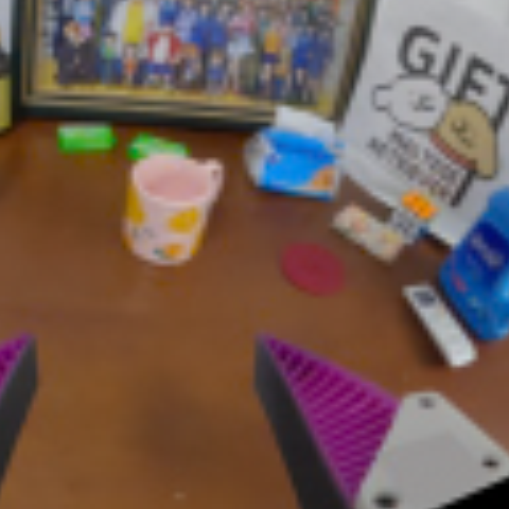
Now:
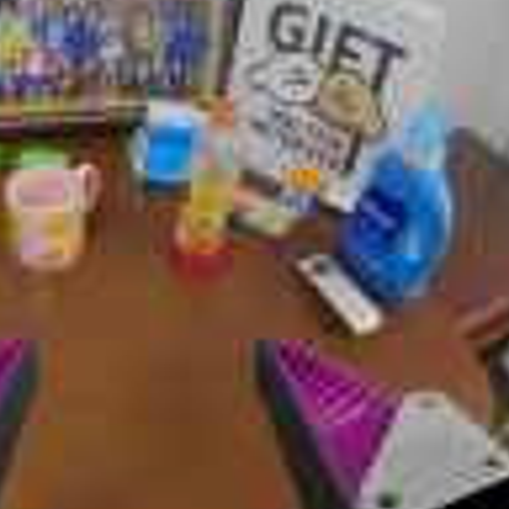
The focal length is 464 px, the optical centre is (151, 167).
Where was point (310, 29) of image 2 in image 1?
[440, 56]
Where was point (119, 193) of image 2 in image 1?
[234, 194]
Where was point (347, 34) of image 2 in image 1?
[475, 66]
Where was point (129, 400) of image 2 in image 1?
[236, 410]
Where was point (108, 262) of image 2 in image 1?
[222, 264]
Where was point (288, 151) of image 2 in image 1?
[403, 175]
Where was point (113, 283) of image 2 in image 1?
[227, 287]
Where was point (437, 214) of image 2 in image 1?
out of view
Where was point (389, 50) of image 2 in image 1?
out of view
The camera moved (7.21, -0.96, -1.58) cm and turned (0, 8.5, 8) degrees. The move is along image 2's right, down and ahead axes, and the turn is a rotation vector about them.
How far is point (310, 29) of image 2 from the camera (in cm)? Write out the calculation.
In image 1: (440, 56)
Lens distortion: too large to triangulate
Depth by eye ≈ 63.2 cm
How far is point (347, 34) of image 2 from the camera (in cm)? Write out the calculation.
In image 1: (475, 66)
Lens distortion: too large to triangulate
Depth by eye ≈ 59.8 cm
